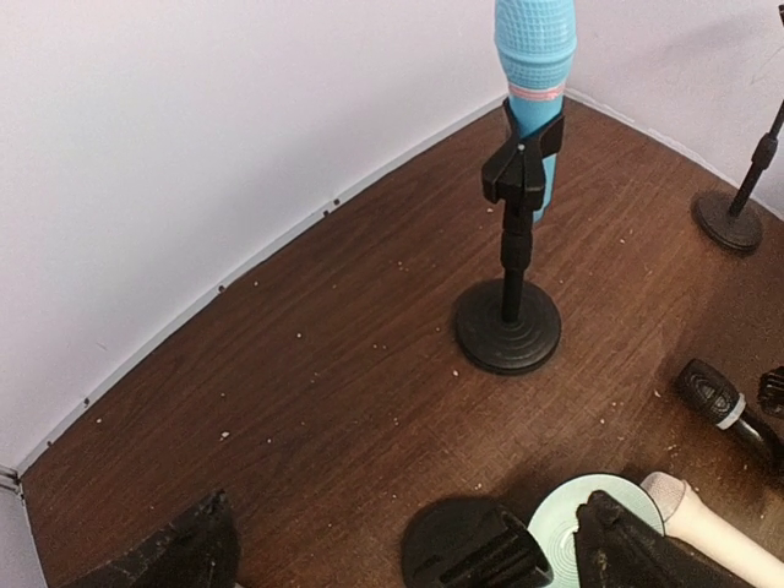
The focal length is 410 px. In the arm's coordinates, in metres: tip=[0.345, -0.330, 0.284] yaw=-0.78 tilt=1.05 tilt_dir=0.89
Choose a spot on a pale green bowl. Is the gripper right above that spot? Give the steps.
Pale green bowl: pixel (555, 520)
Where the gripper would land: (458, 549)
Offset right in the image ≈ 0.079 m
Offset up in the image ≈ 0.016 m
Image right, in the arm's axes = (cos(yaw), sin(yaw)) = (cos(-0.78), sin(-0.78)) = (0.711, -0.703)
Image up, in the arm's axes = (-sin(yaw), cos(yaw)) = (0.703, 0.711)
Move = offset right * image right + offset up * image up = 0.079 * (0.711, -0.703) + 0.016 * (0.703, 0.711) = (0.067, -0.044) m
Goal = tip + move = (0.345, -0.330) + (0.067, -0.044) = (0.412, -0.374) m
Length of the move = sqrt(0.067^2 + (-0.044)^2) = 0.080 m
Lined up (within 0.02 m)? 0.080 >= 0.02, so no
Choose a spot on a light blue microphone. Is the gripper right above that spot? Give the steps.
Light blue microphone: pixel (534, 74)
Where the gripper would land: (458, 549)
Offset right in the image ≈ 0.070 m
Offset up in the image ≈ 0.199 m
Image right, in the arm's axes = (cos(yaw), sin(yaw)) = (cos(-0.78), sin(-0.78)) = (0.711, -0.703)
Image up, in the arm's axes = (-sin(yaw), cos(yaw)) = (0.703, 0.711)
Move = offset right * image right + offset up * image up = 0.070 * (0.711, -0.703) + 0.199 * (0.703, 0.711) = (0.190, 0.092) m
Goal = tip + move = (0.345, -0.330) + (0.190, 0.092) = (0.535, -0.238) m
Length of the move = sqrt(0.190^2 + 0.092^2) = 0.211 m
Lined up (within 0.02 m)? 0.211 >= 0.02, so no
